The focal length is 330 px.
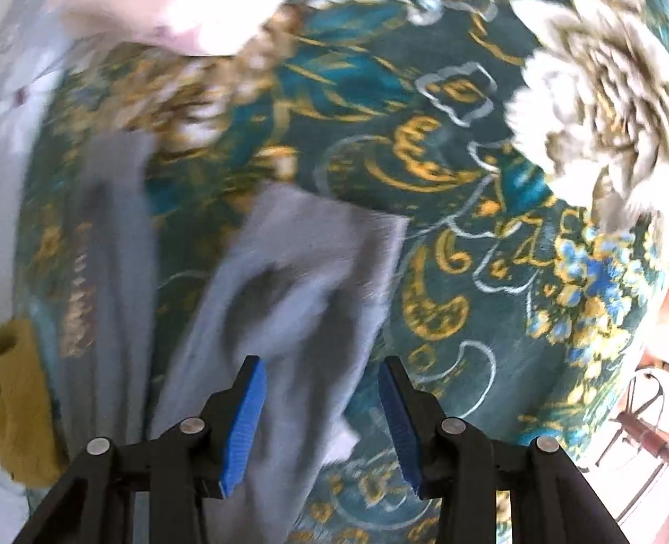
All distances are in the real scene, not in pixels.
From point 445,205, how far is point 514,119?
0.275ft

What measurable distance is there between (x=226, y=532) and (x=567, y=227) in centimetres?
41.3

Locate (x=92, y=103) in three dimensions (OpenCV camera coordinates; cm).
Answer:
(-28.6, -20.3, 27.1)

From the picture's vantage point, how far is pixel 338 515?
0.750ft

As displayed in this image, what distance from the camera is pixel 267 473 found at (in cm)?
22.2

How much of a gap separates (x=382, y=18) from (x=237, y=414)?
27.6cm

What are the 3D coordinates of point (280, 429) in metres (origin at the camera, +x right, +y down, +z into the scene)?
(-0.039, 0.115, 0.217)

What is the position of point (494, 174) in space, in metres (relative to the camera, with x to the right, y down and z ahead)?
(0.106, -0.064, 0.191)

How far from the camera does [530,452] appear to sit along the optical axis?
6.4cm

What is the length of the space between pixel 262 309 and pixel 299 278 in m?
0.034

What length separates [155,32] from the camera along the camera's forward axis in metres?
0.207

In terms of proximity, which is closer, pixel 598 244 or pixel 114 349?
pixel 598 244

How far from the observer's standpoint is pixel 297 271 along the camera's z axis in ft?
0.662

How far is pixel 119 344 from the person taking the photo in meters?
0.258

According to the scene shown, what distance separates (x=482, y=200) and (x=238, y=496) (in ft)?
1.026

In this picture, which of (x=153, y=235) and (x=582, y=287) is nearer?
(x=582, y=287)

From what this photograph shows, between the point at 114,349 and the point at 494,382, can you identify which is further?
the point at 114,349

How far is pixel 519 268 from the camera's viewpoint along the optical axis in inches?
7.55

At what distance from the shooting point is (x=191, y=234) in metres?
0.244

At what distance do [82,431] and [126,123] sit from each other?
384mm

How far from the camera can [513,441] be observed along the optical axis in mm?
196
